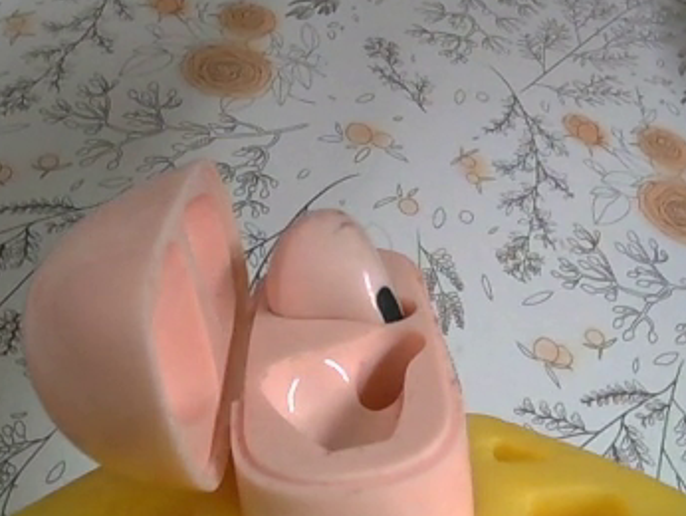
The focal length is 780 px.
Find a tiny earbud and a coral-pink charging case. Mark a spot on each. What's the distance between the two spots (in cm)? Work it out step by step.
Tiny earbud: at (328, 272), depth ≈ 8.2 cm
Coral-pink charging case: at (169, 372), depth ≈ 5.9 cm
Difference in the image plane ≈ 1.2 cm
Depth difference = 8.2 - 5.9 = 2.3 cm
Straight-line distance = sqrt(difference in the image plane^2 + depth difference^2) = sqrt(1.2^2 + 2.3^2) = 2.6 cm
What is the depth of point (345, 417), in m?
0.071
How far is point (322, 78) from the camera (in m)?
0.343
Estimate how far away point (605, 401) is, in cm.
24.8
